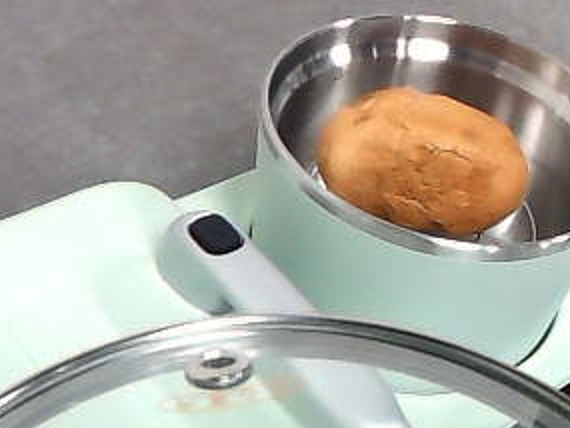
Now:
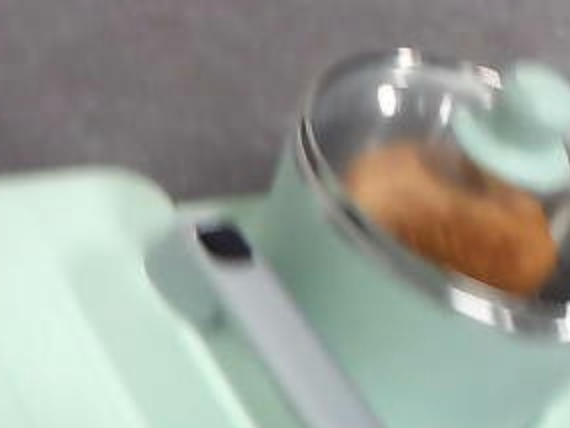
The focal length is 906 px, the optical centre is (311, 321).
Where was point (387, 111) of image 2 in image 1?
[345, 68]
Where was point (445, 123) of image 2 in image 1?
[401, 67]
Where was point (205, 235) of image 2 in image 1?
[195, 231]
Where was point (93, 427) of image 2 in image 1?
[136, 419]
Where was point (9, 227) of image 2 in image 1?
[32, 256]
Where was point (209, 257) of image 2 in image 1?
[203, 250]
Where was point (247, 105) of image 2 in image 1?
[237, 71]
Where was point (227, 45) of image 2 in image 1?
[208, 15]
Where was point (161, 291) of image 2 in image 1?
[175, 284]
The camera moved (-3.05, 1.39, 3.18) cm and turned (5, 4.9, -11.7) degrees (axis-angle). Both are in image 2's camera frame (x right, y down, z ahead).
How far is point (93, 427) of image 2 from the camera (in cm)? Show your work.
Match in image 1: (136, 419)
Lens distortion: small
Corrected for the turn = (136, 419) rotated by (-5, -4.9, 11.7) degrees = (27, 455)
Disparity in x = 27 - 93 = -66 px
Pixels from centre = 27 - 311 = -284 px
Depth = (focal length · move right - pixels from centre · move ahead) / disparity = (906 · (-3.05) - (-284) · 3.18) / (-66) = (-2763.3 - (-903.12)) / (-66) = -1860.18 / (-66) = 28.2 cm
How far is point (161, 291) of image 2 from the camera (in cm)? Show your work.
Match in image 1: (175, 284)
Lens distortion: small
Corrected for the turn = (175, 284) rotated by (-5, -4.9, 11.7) degrees = (98, 327)
Disparity in x = 98 - 161 = -63 px
Pixels from centre = 98 - 311 = -213 px
Depth = (focal length · move right - pixels from centre · move ahead) / disparity = (906 · (-3.05) - (-213) · 3.18) / (-63) = (-2763.3 - (-677.34)) / (-63) = -2085.96 / (-63) = 33.1 cm
